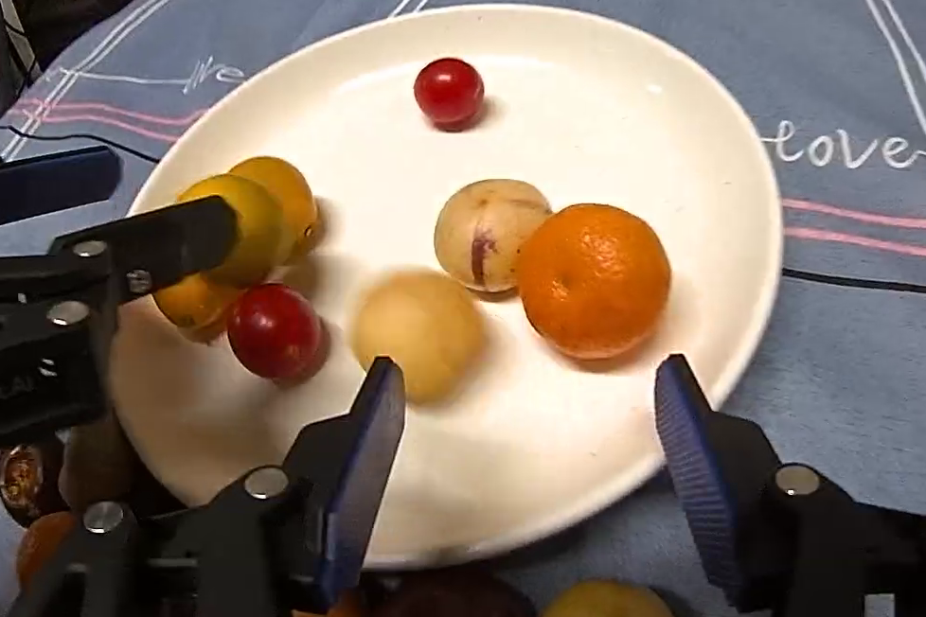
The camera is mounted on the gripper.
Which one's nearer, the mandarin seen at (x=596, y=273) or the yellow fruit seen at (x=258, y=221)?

The mandarin

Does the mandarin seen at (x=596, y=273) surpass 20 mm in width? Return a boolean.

True

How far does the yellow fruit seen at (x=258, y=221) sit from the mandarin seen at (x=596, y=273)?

0.110 m

